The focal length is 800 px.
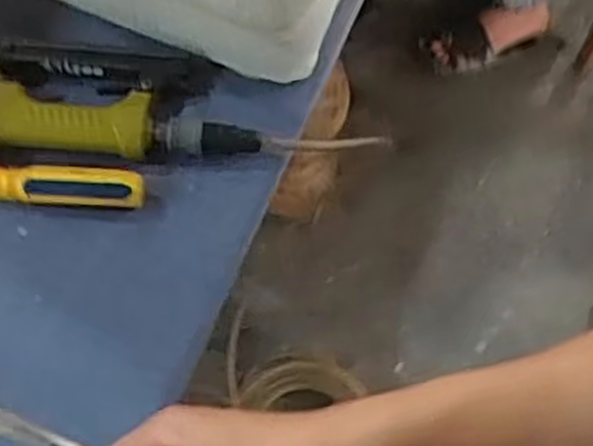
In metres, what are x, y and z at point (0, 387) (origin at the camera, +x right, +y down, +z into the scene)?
(-0.200, 0.111, 0.520)

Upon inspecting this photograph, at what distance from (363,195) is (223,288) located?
0.889 metres

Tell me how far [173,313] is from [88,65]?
0.225 m

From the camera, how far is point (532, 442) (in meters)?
0.389

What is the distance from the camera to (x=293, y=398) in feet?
4.156

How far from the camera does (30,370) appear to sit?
1.737 ft

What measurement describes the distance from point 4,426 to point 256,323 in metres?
0.976

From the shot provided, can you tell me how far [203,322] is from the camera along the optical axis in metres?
0.556

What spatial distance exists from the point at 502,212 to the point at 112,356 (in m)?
1.102

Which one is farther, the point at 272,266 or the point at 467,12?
the point at 467,12

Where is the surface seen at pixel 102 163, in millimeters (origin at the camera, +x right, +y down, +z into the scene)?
(-146, -45, 594)

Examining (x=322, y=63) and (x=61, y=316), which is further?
(x=322, y=63)

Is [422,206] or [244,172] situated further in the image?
[422,206]

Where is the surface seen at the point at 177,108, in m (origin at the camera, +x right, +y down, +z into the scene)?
(-0.095, -0.091, 0.636)

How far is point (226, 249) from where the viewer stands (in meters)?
0.589

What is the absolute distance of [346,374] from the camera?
1.347 meters

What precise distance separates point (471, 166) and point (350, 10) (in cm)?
86.5

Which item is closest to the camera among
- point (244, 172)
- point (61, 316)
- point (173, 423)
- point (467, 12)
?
point (173, 423)

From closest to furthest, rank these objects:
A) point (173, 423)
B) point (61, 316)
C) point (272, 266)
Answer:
1. point (173, 423)
2. point (61, 316)
3. point (272, 266)

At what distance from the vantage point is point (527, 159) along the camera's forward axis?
5.082 feet

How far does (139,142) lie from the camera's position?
602mm

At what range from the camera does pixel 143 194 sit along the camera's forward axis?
58.0 centimetres

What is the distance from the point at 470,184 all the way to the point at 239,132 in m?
0.978
